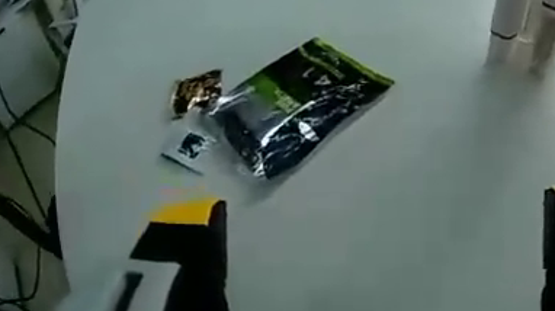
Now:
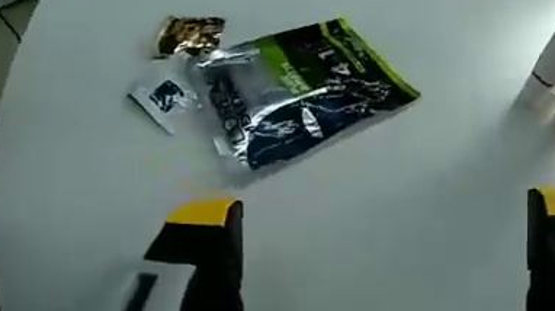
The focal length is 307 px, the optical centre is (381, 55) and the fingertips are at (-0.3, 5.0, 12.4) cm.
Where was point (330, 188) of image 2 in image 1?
[333, 178]
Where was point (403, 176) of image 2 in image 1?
[391, 153]
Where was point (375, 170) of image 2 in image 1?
[367, 155]
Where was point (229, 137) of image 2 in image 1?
[248, 161]
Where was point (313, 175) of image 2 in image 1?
[316, 174]
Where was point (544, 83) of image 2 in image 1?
[503, 37]
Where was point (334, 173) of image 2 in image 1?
[334, 169]
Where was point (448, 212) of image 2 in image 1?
[438, 175]
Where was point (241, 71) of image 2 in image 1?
[244, 108]
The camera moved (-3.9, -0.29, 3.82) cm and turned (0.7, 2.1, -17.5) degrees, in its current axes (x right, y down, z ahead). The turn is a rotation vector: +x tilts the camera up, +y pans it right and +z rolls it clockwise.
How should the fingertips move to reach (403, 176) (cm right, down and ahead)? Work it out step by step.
Match in image 1: (391, 153)
Lens distortion: small
Without the rotation = (391, 153) rotated by (-0.7, -2.1, 17.5) degrees = (349, 154)
Parallax in x = 349 - 403 = -54 px
Pixels from centre = 349 - 381 = -32 px
Depth = (focal length · move right - pixels from centre · move ahead) / parallax = (307 · (-3.9) - (-32) · 3.82) / (-54) = (-1197.3 - (-122.24)) / (-54) = -1075.06 / (-54) = 19.9 cm
Right of the camera ≈ 1.5 cm
Down from the camera ≈ 8.4 cm
Offset = (right, down, depth) - fingertips = (1.5, 8.4, 19.9) - (-0.3, 5.0, 12.4) = (1.8, 3.4, 7.5) cm
If I closed now, would that point be between the fingertips? no
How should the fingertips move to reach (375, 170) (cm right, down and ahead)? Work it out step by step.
Match in image 1: (367, 155)
Lens distortion: small
Without the rotation = (367, 155) rotated by (-0.7, -2.1, 17.5) degrees = (326, 149)
Parallax in x = 326 - 375 = -49 px
Pixels from centre = 326 - 381 = -55 px
Depth = (focal length · move right - pixels from centre · move ahead) / parallax = (307 · (-3.9) - (-55) · 3.82) / (-49) = (-1197.3 - (-210.1)) / (-49) = -987.2 / (-49) = 20.1 cm
Right of the camera ≈ -0.4 cm
Down from the camera ≈ 8.0 cm
Offset = (right, down, depth) - fingertips = (-0.4, 8.0, 20.1) - (-0.3, 5.0, 12.4) = (-0.1, 3.0, 7.7) cm
If I closed now, would that point be between the fingertips? no
